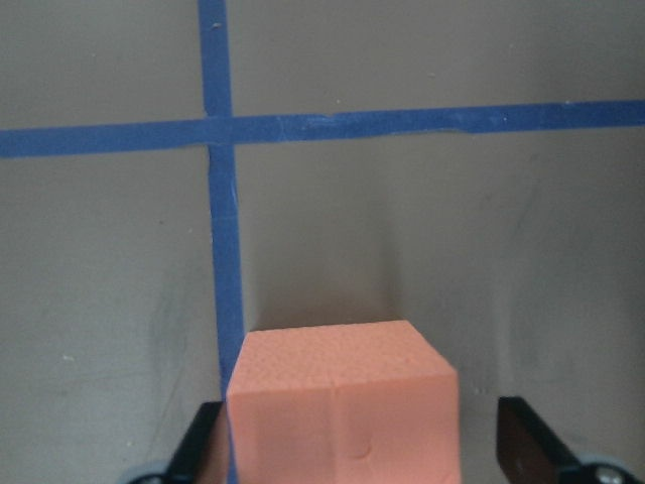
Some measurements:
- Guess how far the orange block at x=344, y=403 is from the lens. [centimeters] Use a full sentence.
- Seen from the camera, the orange block at x=344, y=403 lies at a depth of 11.6 centimeters.
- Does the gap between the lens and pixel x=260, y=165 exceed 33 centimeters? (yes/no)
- No.
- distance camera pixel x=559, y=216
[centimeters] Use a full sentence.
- The camera is separated from pixel x=559, y=216 by 17.7 centimeters.
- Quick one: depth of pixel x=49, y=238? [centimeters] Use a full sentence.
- The distance from the camera to pixel x=49, y=238 is 16.9 centimeters.
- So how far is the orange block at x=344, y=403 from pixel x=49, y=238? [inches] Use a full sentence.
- A straight line from the orange block at x=344, y=403 to pixel x=49, y=238 would be 4.9 inches long.
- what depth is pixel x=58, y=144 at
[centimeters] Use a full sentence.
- From the lens, pixel x=58, y=144 is about 16.8 centimeters away.
